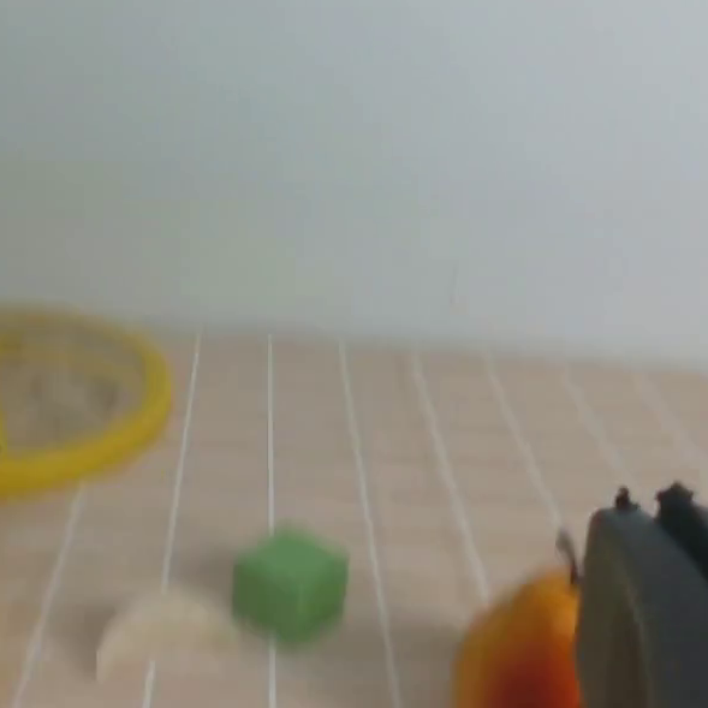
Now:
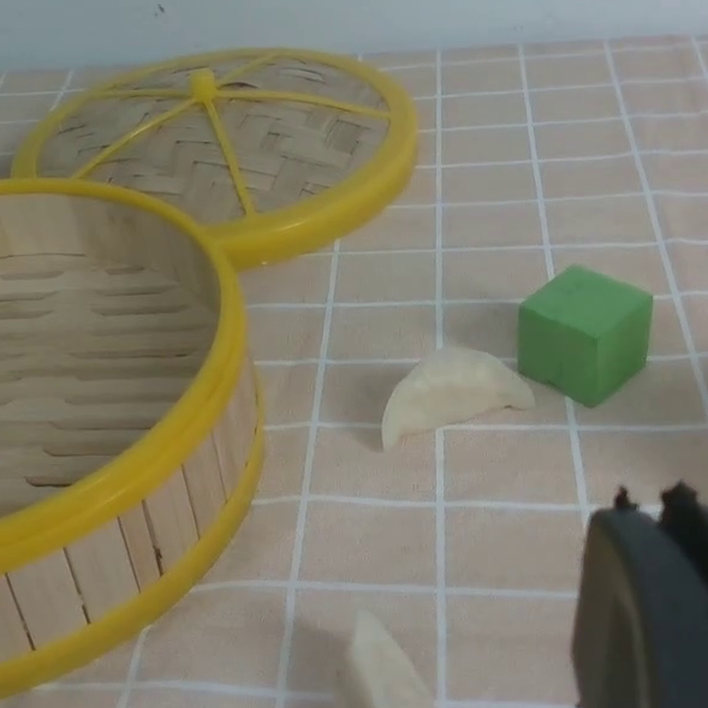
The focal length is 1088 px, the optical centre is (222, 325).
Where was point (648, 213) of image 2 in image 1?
[359, 487]
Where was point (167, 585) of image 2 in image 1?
out of view
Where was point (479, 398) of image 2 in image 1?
[191, 634]
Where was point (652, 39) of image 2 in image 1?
[379, 343]
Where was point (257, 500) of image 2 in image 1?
out of view
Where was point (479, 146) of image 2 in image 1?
[223, 415]
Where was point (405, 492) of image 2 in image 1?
out of view
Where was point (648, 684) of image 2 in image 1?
on the gripper
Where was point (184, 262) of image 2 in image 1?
out of view
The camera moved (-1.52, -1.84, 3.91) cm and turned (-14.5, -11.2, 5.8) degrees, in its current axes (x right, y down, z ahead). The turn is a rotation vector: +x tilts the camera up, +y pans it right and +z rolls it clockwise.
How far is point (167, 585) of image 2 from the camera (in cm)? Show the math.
In image 1: out of view, so can't triangulate
Depth by eye ≈ 36.5 cm
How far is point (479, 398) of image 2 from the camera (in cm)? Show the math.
In image 1: (191, 634)
Lens distortion: small
Corrected for the turn = (191, 634) rotated by (14.5, 11.2, -5.8) degrees = (420, 344)
Disparity in x = 420 − 479 = -59 px
Pixels from centre = 420 − 222 = 198 px
Depth = (focal length × move right − pixels from centre × move ahead) / disparity = (1088 × (-1.52) − 198 × 3.91) / (-59) = (-1653.76 − 774.18) / (-59) = -2427.94 / (-59) = 41.2 cm
